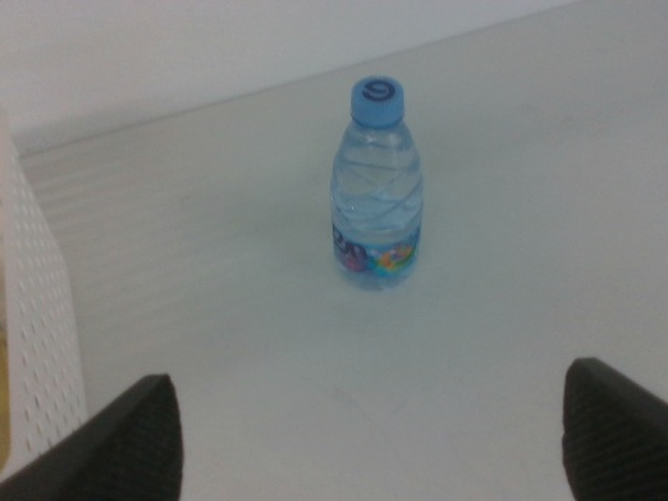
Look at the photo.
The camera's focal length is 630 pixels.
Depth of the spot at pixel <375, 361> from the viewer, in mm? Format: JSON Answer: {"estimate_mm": 437}
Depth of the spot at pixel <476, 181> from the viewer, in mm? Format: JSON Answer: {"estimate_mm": 547}
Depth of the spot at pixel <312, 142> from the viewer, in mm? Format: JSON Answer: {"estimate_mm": 594}
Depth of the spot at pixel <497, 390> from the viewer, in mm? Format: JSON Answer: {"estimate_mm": 417}
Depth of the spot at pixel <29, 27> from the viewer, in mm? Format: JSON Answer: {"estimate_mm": 510}
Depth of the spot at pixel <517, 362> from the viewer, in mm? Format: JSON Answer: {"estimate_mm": 430}
